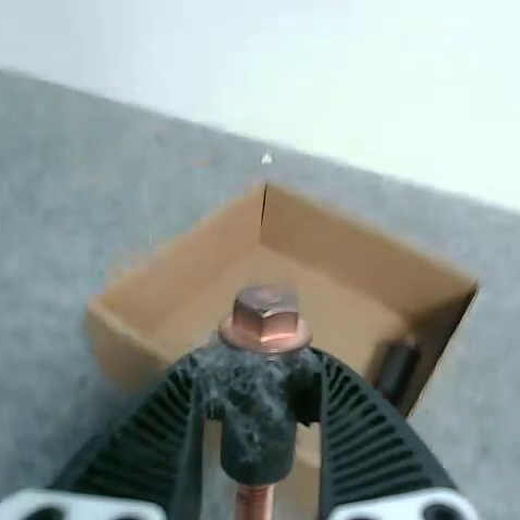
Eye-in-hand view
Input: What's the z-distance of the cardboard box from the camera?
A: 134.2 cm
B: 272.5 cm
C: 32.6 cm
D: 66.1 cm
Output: C
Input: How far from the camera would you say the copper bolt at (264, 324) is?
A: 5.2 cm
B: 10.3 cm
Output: B
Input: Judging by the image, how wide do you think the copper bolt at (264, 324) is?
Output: 1.8 cm
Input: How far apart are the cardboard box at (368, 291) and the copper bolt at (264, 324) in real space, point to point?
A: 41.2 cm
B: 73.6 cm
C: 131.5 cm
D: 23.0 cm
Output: D
